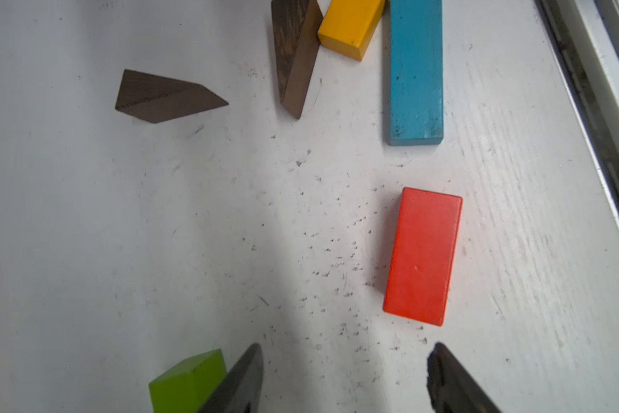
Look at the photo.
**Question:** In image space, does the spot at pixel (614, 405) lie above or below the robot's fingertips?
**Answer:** Below.

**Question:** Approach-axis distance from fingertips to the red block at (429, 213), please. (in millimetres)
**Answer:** 55 mm.

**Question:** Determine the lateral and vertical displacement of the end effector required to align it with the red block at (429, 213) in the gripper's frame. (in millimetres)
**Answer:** 41 mm right / 21 mm up.

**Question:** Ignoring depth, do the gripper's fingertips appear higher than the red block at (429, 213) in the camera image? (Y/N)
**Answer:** N.

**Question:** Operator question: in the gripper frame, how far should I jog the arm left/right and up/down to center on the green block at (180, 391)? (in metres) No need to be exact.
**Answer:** 0.09 m left / 0.07 m down.

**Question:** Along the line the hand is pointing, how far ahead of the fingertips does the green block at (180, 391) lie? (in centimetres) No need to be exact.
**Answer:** 3 cm.

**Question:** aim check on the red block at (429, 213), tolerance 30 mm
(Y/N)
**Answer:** N.

